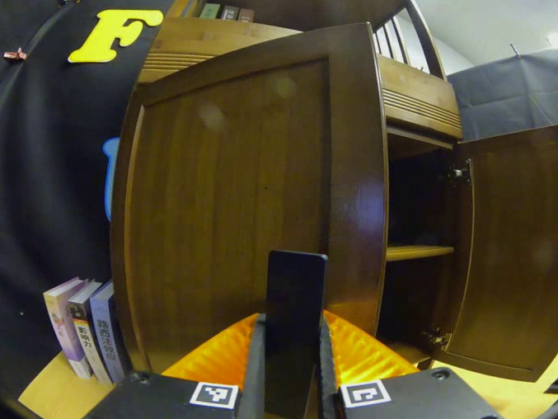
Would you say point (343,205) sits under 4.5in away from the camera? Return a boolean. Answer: False
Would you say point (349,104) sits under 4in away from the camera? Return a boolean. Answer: False
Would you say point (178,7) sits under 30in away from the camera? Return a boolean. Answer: True
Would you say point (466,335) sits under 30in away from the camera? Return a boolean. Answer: True
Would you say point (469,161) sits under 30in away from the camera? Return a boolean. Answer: True
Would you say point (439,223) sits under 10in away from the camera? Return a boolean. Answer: False
